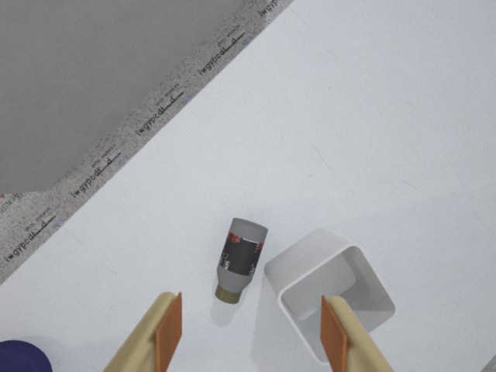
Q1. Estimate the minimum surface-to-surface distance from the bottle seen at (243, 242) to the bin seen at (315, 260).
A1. 0.6 inches.

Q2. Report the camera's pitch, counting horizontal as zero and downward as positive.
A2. 84°.

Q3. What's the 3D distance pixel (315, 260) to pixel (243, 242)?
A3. 3.0 inches.

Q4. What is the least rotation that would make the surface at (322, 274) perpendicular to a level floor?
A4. 90°.

